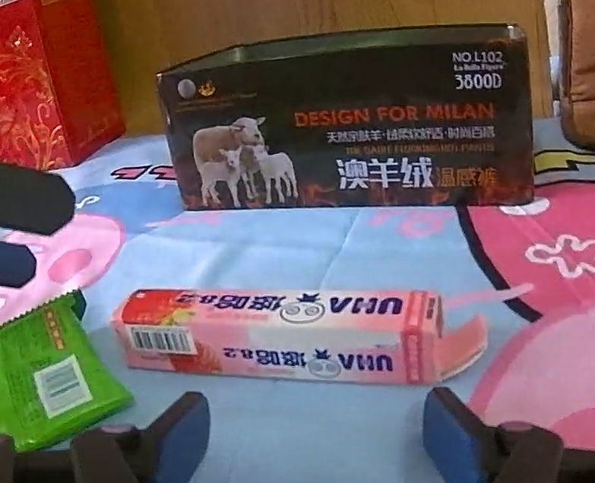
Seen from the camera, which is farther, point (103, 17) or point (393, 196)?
point (103, 17)

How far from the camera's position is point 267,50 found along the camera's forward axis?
39.8cm

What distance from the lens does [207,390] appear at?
187mm

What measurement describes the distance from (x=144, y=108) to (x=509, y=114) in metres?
0.410

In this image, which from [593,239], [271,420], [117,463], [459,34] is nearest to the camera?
[117,463]

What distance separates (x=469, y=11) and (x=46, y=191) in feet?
1.333

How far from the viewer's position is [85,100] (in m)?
0.510

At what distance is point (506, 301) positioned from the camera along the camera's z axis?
20.1cm

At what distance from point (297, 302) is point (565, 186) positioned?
18.2 centimetres

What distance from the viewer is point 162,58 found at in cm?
53.4

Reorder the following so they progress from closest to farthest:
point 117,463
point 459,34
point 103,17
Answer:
point 117,463 < point 459,34 < point 103,17

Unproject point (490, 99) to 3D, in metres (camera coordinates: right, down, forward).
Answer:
(0.091, -0.068, 0.252)

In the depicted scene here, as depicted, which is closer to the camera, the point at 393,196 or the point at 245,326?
the point at 245,326

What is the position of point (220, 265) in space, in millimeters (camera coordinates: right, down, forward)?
(-36, 11, 264)

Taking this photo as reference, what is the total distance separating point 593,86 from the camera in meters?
0.406

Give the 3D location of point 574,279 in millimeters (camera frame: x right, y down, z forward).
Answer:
(109, 14, 204)

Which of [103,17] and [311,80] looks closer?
[311,80]

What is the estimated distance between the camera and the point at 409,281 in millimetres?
226

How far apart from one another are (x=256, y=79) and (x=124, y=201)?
0.462 ft

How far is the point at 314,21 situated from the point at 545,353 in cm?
39.2

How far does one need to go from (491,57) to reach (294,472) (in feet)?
0.655

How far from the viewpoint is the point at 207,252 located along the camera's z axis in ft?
0.917

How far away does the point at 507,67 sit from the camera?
244mm
